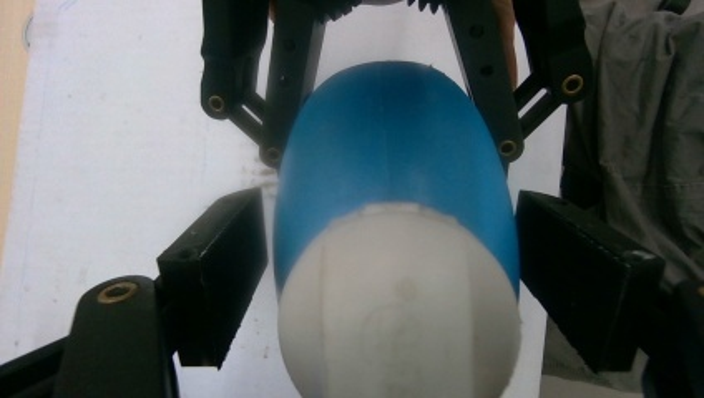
[request] Camera distance of pixel (150, 45)? No need to be exact.
[reply] Depth: 336 mm.
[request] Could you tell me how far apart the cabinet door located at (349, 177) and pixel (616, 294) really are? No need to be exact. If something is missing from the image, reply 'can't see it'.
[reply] can't see it
[request] How far is pixel (173, 90) from me, looking through this camera? No need to be exact.
[reply] Maybe 330 mm.
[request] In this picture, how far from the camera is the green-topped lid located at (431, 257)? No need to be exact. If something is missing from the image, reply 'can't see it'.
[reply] can't see it
